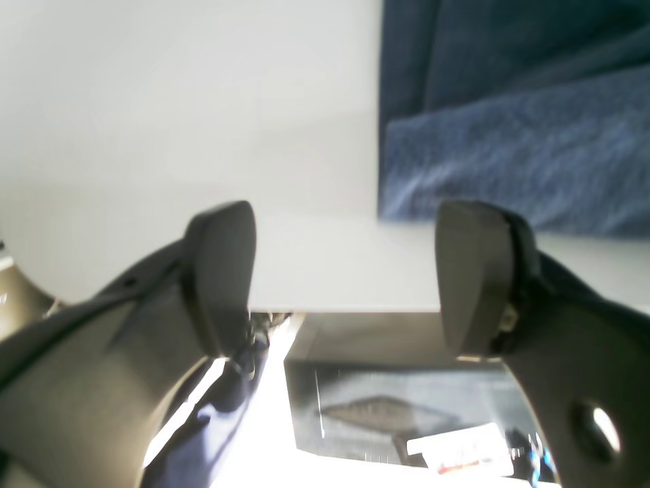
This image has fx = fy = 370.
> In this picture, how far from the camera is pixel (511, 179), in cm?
16.1 centimetres.
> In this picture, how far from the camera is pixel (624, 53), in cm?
13.5 centimetres.
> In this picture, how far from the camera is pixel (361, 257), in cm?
19.9 centimetres.
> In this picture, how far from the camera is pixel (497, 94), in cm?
15.2 centimetres.
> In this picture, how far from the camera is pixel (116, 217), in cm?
23.3 centimetres.
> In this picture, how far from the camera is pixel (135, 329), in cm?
7.2 centimetres.
